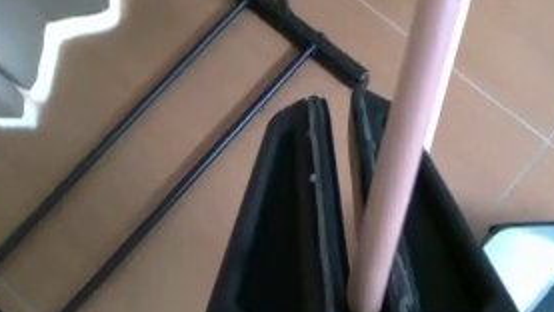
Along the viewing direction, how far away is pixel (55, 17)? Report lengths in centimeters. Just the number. 119.8
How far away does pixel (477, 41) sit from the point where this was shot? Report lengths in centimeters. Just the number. 124.1
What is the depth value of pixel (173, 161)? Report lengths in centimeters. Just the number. 120.0
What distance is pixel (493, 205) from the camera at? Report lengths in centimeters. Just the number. 114.7
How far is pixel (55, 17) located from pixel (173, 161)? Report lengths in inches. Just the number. 13.5
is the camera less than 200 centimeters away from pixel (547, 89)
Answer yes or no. yes
